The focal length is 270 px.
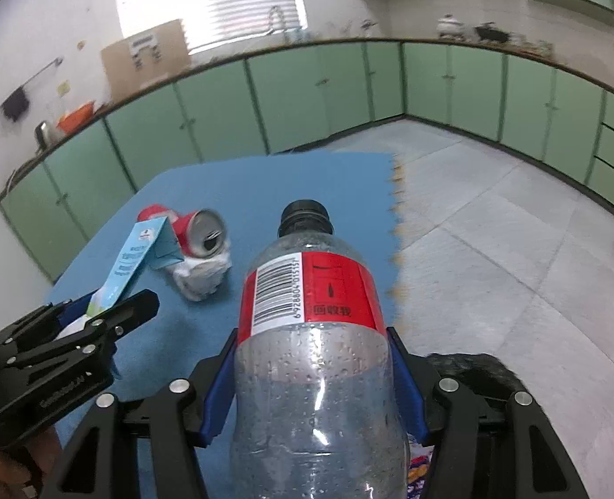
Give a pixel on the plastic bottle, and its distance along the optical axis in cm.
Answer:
[313,359], 8.0 cm

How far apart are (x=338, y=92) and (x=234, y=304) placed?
6.196ft

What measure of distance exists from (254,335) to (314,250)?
0.04 metres

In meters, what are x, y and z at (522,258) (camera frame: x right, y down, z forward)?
(0.822, 0.024, 0.796)

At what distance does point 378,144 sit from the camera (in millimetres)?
1729

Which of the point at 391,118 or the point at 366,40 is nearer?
the point at 366,40

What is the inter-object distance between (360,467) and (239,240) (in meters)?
0.28

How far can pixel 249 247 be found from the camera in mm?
294

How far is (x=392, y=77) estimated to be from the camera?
6.055 feet

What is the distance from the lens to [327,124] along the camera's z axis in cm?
179.3

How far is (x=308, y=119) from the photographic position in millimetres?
1695

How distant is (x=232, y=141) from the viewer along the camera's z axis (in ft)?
5.03

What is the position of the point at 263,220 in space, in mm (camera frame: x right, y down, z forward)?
(-52, -36, 327)

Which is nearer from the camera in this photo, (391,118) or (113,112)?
(113,112)

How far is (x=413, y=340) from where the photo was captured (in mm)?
683

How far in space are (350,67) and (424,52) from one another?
0.65 m

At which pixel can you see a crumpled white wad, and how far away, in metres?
[203,277], 0.225 metres

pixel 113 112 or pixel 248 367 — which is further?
pixel 113 112

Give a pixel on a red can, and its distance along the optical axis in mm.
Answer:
(196, 237), 259 mm

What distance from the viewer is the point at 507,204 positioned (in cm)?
104.5
